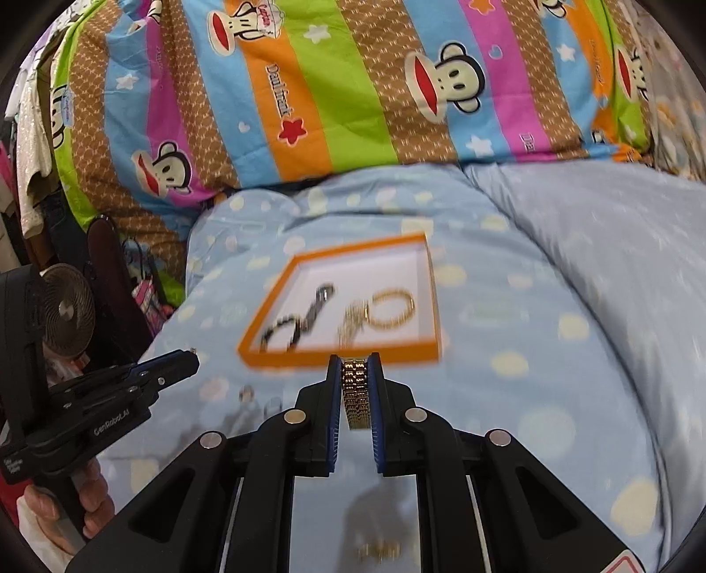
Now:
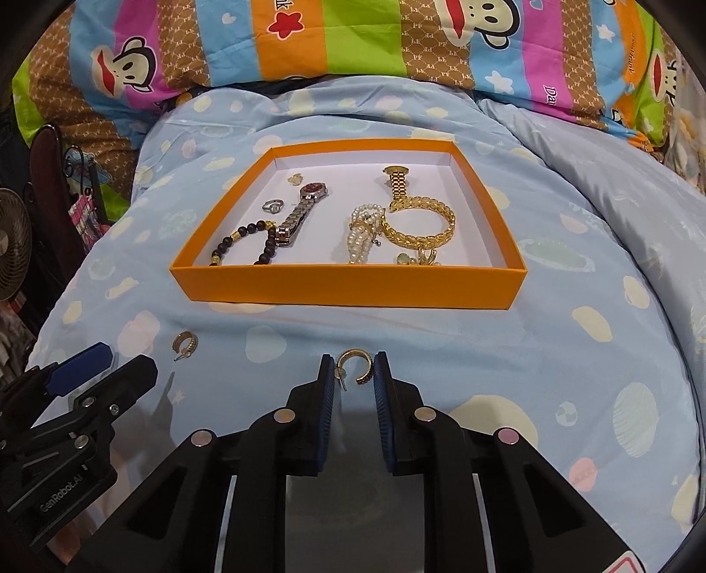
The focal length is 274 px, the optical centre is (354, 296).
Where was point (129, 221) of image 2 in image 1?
[192, 308]
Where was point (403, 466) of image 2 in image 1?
on the gripper
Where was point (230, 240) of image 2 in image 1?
[272, 330]
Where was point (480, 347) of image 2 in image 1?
[412, 387]
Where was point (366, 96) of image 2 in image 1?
[366, 191]
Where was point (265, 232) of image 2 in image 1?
[293, 322]
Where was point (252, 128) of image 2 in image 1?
[281, 225]
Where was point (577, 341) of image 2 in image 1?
[491, 378]
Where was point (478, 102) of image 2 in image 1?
[464, 170]
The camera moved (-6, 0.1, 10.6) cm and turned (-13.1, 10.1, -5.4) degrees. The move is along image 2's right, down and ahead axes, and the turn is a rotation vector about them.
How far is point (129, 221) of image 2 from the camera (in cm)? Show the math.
Match in image 1: (192, 308)
Lens distortion: too large to triangulate
Estimated depth ≈ 27.7 cm
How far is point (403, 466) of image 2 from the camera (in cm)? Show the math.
Match in image 1: it moves with the camera, so can't triangulate
Estimated depth ≈ 6.1 cm
